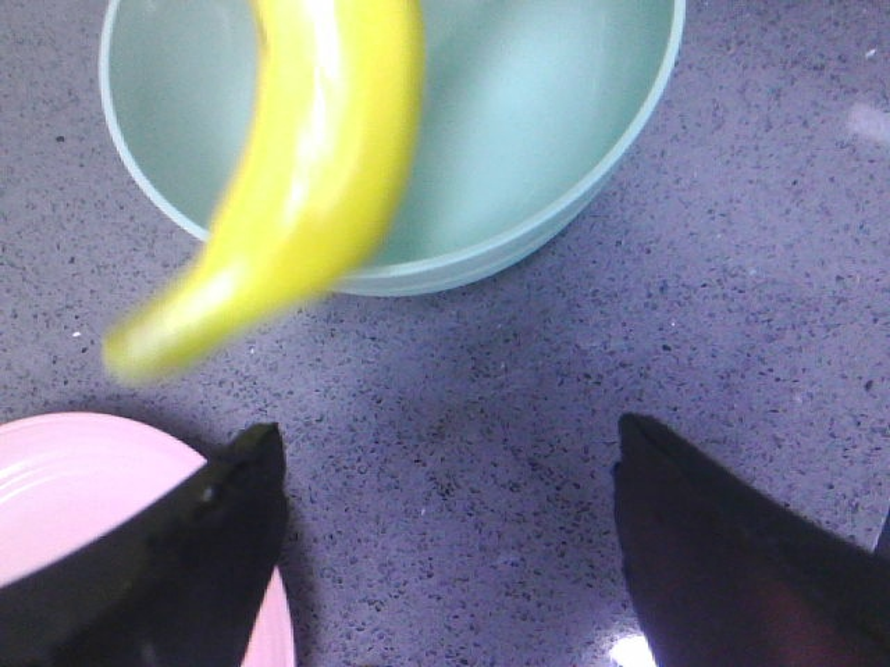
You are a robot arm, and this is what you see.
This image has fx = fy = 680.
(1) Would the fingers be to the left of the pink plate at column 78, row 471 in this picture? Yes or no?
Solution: No
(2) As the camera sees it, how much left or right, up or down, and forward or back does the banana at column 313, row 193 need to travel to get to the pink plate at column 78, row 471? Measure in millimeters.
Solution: 115mm left, then 91mm down, then 119mm forward
